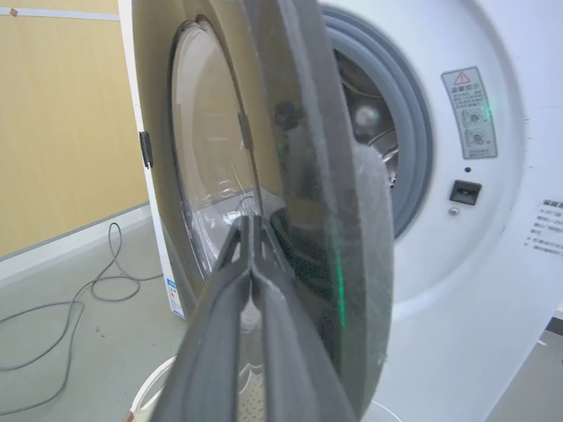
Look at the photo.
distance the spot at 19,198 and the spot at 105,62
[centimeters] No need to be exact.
Approx. 52 cm
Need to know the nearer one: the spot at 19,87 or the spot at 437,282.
The spot at 437,282
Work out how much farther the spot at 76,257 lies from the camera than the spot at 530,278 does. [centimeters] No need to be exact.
Approx. 67 cm
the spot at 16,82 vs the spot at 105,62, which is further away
The spot at 105,62
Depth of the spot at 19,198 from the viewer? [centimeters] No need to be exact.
Approx. 79 cm
